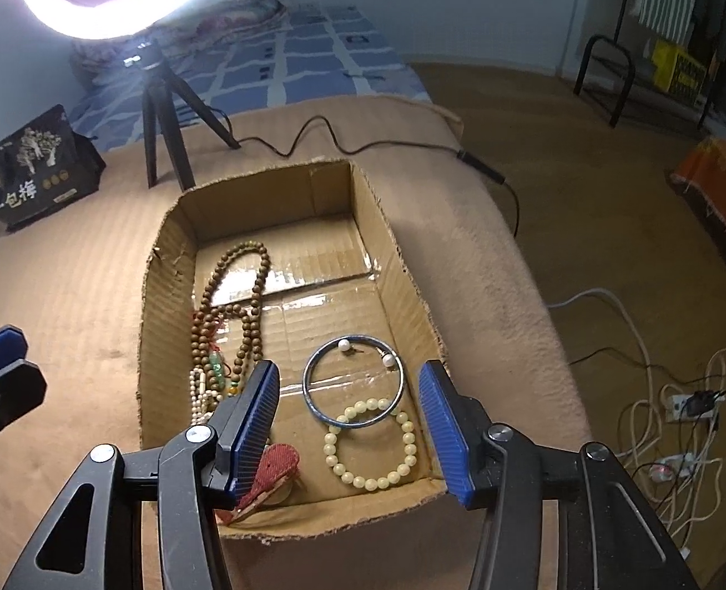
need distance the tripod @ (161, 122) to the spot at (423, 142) approximately 0.314 metres
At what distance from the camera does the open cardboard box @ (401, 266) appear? approximately 0.216 metres
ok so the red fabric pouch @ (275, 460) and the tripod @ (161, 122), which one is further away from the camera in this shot the tripod
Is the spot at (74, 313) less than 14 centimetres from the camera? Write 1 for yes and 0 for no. 0
